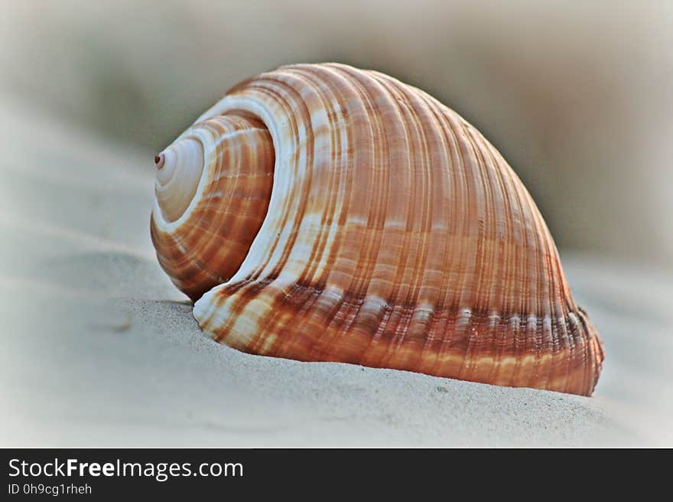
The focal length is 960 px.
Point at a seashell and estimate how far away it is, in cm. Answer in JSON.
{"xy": [365, 235], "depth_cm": 12.2}
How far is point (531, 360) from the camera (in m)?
0.122
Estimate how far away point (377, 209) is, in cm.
12.3
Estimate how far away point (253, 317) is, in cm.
12.1
